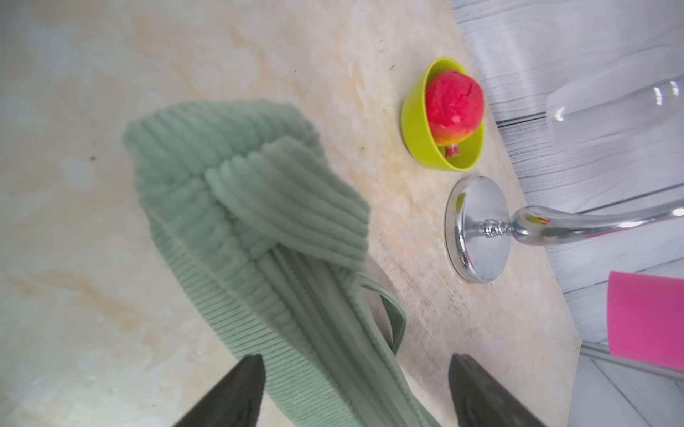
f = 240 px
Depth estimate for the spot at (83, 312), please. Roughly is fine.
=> around 0.13 m
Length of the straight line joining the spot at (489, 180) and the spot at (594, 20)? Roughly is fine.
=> around 0.20 m
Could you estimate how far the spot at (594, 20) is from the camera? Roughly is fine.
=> around 0.29 m
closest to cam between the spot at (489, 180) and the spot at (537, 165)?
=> the spot at (489, 180)
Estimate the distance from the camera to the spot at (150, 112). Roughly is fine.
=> around 0.15 m
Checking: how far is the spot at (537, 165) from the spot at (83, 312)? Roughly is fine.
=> around 0.59 m
